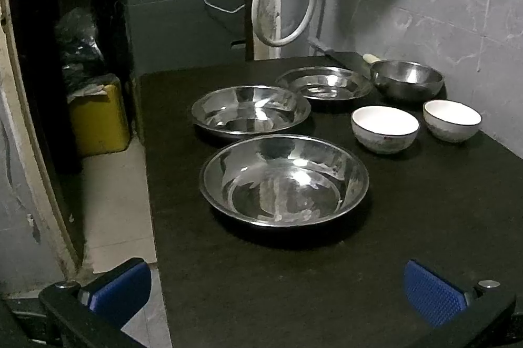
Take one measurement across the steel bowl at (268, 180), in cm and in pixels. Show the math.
Physical size ≈ 16.3 cm
Edges: (199, 181), (368, 181)
Size in pixels = 368 − 199 = 169 px
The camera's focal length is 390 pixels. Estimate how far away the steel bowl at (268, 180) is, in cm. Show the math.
Distance = focal length × physical size ÷ size in pixels = 390 × 16.3 ÷ 169 = 37.6 cm
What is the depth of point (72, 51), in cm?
157.6
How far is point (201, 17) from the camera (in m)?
1.284
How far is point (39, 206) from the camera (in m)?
1.007
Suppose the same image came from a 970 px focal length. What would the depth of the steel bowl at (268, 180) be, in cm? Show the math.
Distance = focal length × physical size ÷ size in pixels = 970 × 16.3 ÷ 169 = 93.6 cm
